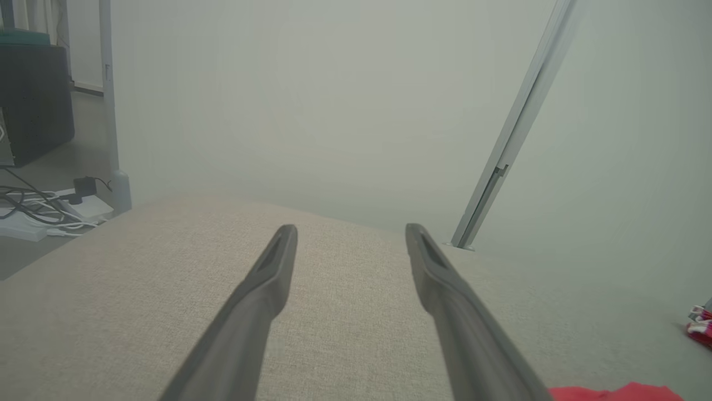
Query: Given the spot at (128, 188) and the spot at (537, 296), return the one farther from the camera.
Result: the spot at (128, 188)
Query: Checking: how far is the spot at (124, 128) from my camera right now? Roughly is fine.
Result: 708mm
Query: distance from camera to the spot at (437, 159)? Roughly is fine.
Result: 733mm
